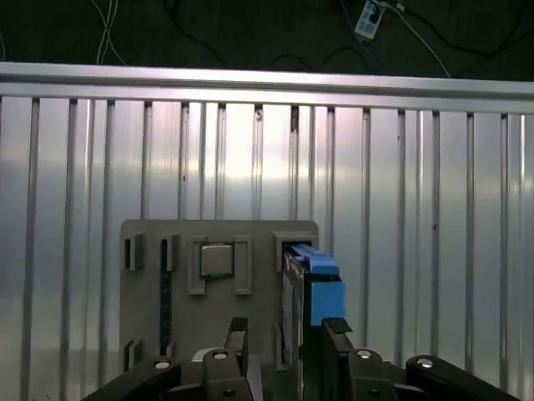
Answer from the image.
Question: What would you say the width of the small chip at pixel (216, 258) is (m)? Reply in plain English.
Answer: Roughly 0.033 metres.

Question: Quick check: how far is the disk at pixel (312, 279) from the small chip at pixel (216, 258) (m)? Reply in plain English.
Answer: Best guess: 0.158 metres.

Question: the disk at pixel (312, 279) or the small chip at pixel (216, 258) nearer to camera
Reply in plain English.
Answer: The disk, I think.

